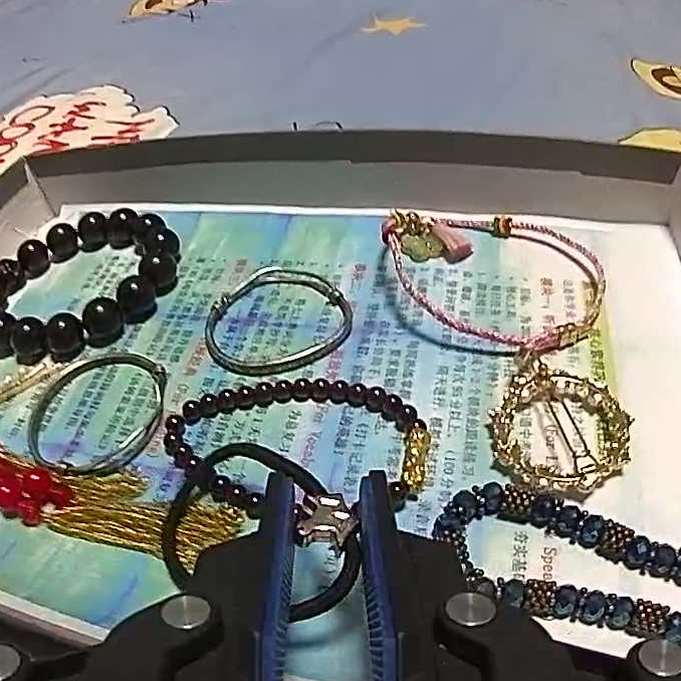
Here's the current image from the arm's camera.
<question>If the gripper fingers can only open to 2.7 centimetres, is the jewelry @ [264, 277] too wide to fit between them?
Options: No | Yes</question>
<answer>Yes</answer>
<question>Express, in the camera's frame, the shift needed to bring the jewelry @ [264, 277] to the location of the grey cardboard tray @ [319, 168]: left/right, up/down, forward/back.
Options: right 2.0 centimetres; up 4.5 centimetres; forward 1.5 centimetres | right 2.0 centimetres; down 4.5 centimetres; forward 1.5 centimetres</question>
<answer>right 2.0 centimetres; up 4.5 centimetres; forward 1.5 centimetres</answer>
